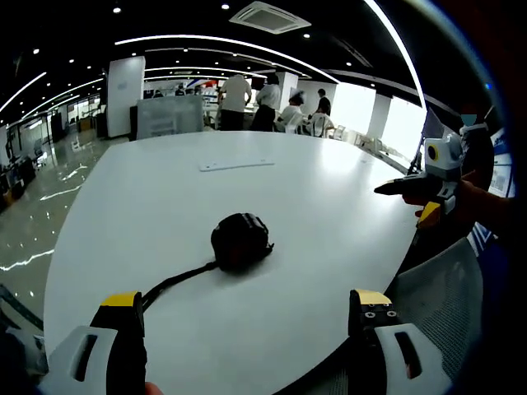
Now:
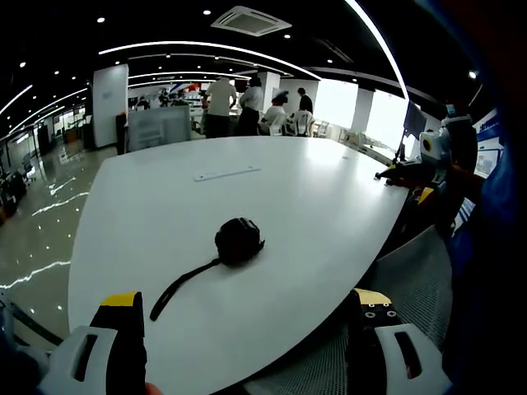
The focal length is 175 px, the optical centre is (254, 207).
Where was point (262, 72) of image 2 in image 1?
[280, 72]
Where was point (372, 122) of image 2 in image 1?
[388, 129]
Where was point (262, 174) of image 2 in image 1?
[274, 169]
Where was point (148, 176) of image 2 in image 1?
[151, 164]
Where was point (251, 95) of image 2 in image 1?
[268, 93]
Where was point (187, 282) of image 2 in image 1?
[172, 287]
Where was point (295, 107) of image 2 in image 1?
[312, 109]
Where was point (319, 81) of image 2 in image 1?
[336, 84]
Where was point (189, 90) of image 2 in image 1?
[206, 86]
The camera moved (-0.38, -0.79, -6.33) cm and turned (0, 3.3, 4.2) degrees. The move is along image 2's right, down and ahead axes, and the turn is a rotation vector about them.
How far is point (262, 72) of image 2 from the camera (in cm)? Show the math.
Match in image 1: (280, 72)
Lens distortion: too large to triangulate
Estimated depth ≈ 503.1 cm
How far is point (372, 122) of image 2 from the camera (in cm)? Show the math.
Match in image 1: (388, 129)
Lens distortion: too large to triangulate
Estimated depth ≈ 372.1 cm
